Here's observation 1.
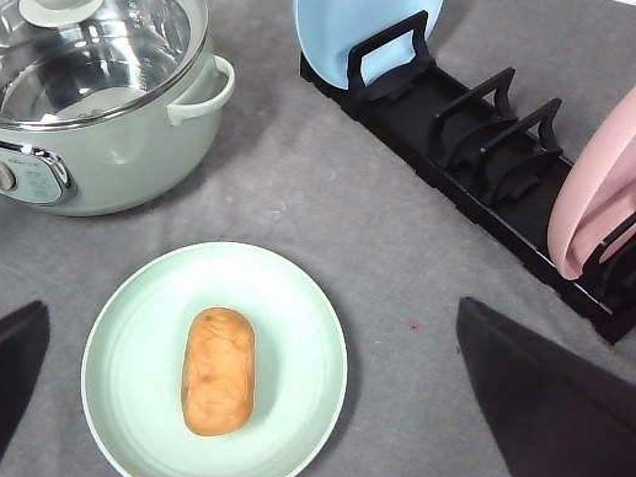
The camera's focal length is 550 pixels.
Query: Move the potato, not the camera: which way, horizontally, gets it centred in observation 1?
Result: right
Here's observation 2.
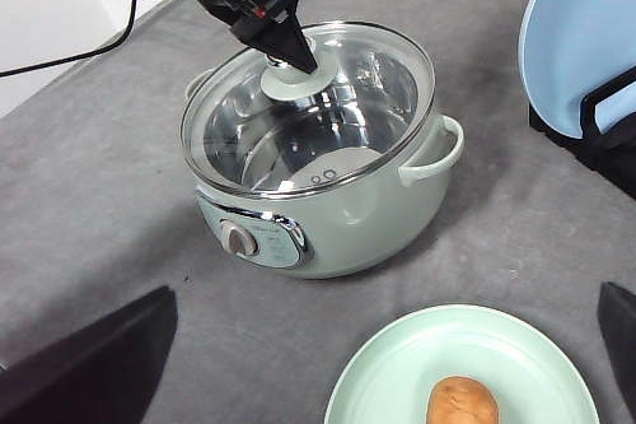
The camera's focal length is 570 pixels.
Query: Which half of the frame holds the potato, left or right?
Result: right
